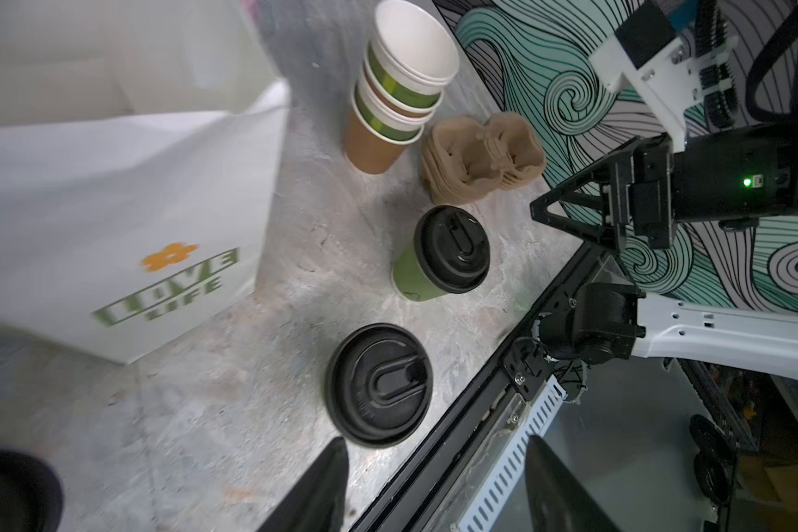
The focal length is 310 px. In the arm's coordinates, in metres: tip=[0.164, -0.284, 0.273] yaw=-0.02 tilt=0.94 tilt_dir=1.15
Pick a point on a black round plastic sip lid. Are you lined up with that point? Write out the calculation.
Black round plastic sip lid: pixel (377, 392)
Going straight down, the gripper lands at: (330, 423)
Error right in the picture ≈ 0.029 m
Error up in the picture ≈ 0.019 m
Picture right, in the arm's axes = (cos(yaw), sin(yaw)) = (cos(-0.02), sin(-0.02)) = (1.000, -0.020)
Picture up, in the arm's axes = (-sin(yaw), cos(yaw)) = (0.020, 1.000)
Move = error right × picture right + error up × picture up = 0.029 × (1.000, -0.020) + 0.019 × (0.020, 1.000) = (0.029, 0.018) m
Goal = tip + move = (0.164, -0.284) + (0.029, 0.018) = (0.193, -0.266) m
Length of the move = √(0.029² + 0.018²) = 0.034 m
Lined up (within 0.02 m)? 0.034 ≥ 0.02, so no
